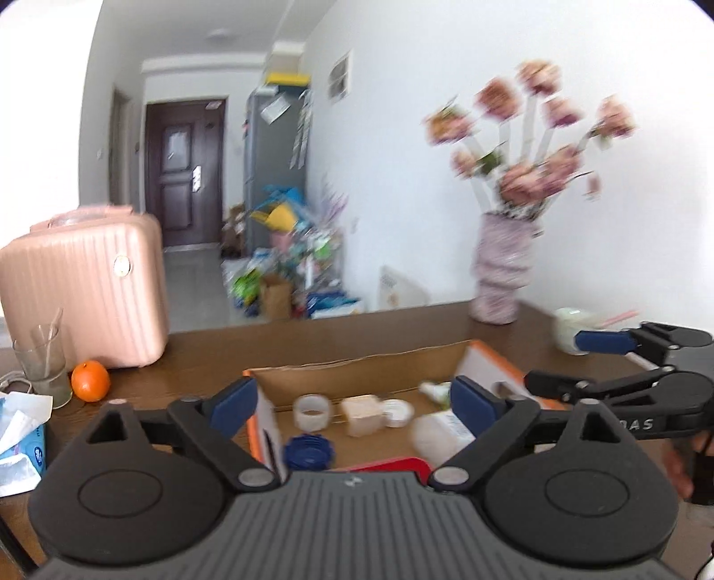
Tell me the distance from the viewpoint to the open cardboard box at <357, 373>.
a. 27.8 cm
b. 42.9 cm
b

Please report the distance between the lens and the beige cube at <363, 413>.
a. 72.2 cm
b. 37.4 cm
b

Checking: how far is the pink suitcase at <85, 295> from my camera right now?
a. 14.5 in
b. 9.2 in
a

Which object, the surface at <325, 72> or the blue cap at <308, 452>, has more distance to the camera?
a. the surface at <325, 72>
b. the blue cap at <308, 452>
a

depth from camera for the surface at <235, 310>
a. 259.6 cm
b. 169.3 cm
a

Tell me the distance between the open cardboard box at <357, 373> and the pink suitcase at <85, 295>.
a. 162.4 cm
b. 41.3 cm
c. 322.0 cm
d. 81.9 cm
b

